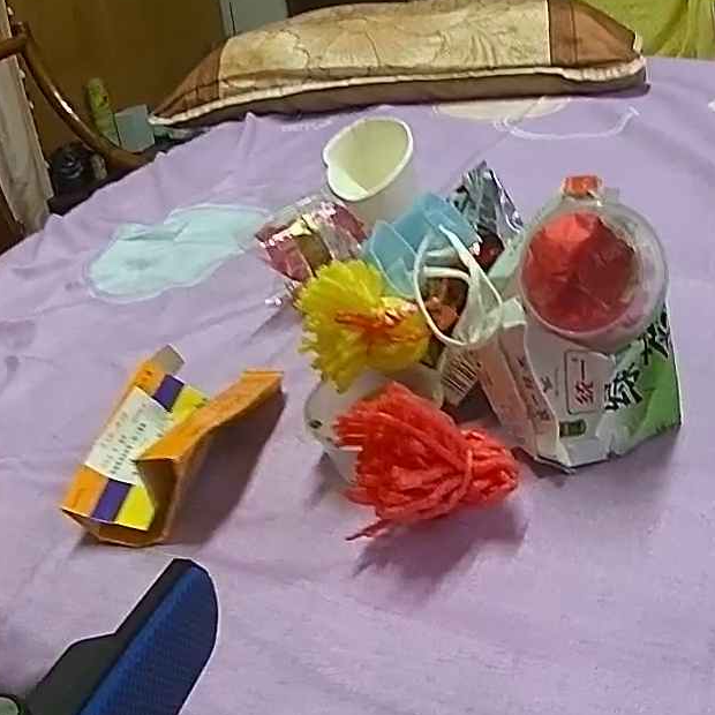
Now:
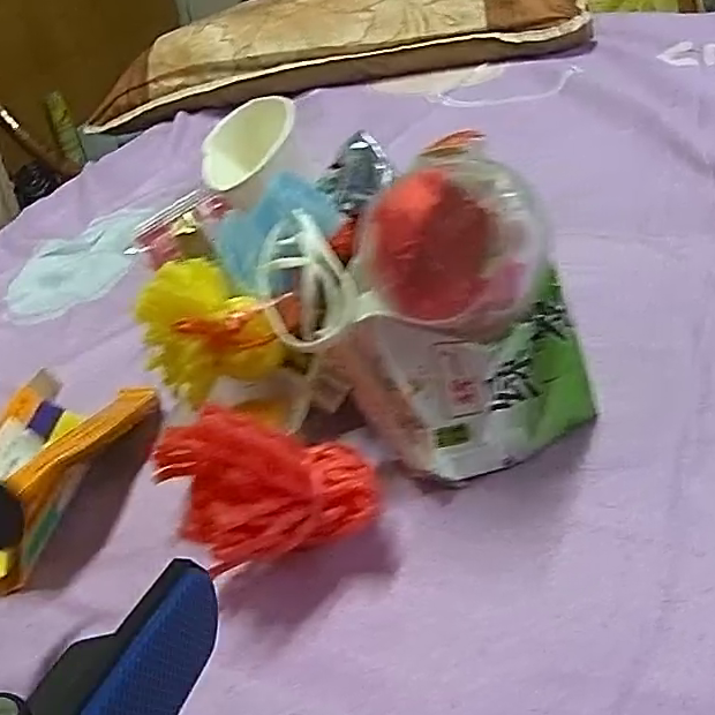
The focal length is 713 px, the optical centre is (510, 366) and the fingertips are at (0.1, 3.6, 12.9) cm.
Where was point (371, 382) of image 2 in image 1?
[509, 378]
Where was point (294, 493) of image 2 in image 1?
[454, 465]
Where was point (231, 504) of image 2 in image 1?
[408, 469]
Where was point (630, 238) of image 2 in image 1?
[695, 275]
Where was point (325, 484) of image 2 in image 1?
[475, 460]
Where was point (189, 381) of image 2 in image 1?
[344, 366]
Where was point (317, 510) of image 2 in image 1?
[467, 481]
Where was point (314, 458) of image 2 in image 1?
[465, 437]
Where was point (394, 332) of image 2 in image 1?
[537, 339]
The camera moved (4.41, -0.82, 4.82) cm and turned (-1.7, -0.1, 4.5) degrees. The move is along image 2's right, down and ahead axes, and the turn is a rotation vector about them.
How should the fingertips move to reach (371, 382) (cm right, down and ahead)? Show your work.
Match in image 1: (509, 378)
Lens distortion: small
Corrected for the turn = (509, 378) rotated by (1.7, 0.1, -4.5) degrees = (510, 357)
Parallax in x = 510 − 371 = 139 px
Pixels from centre = 510 − 510 = 0 px
Depth = (focal length × move right − pixels from centre × move ahead) ÷ parallax = (713 × 4.41 − 0 × 4.82) ÷ 139 = (3144.33 − 0) ÷ 139 = 3144.33 ÷ 139 = 22.6 cm
Right of the camera = (x − centre x) × depth ÷ focal length = (371 − 510) × 22.6 ÷ 713 = -4.4 cm
Down from the camera = (y − centre y) × depth ÷ focal length = (382 − 366) × 22.6 ÷ 713 = 0.5 cm
From the fingertips = (right, down, depth) − fingertips = (-4.4, 0.5, 22.6) − (0.1, 3.6, 12.9) = (-4.5, -3.1, 9.7) cm
Is that point where the fingertips would close? no
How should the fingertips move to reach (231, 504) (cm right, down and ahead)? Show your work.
Match in image 1: (408, 469)
Lens distortion: too large to triangulate
Estimated depth ≈ 18.0 cm
Right of the camera ≈ -7.6 cm
Down from the camera ≈ 3.7 cm
From the fingertips = (right, down, depth) − fingertips = (-7.6, 3.7, 18.0) − (0.1, 3.6, 12.9) = (-7.7, 0.1, 5.1) cm
Is that point where the fingertips would close? no
